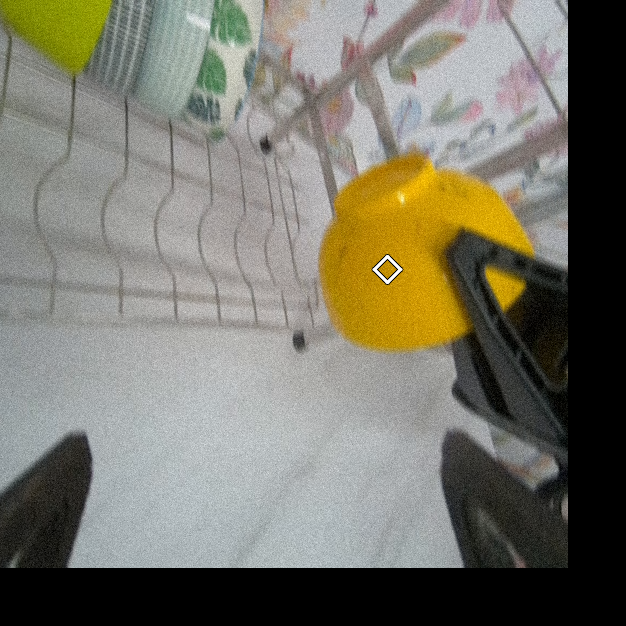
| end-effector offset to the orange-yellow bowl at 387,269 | 5.7cm right, then 0.5cm up, then 8.3cm forward |
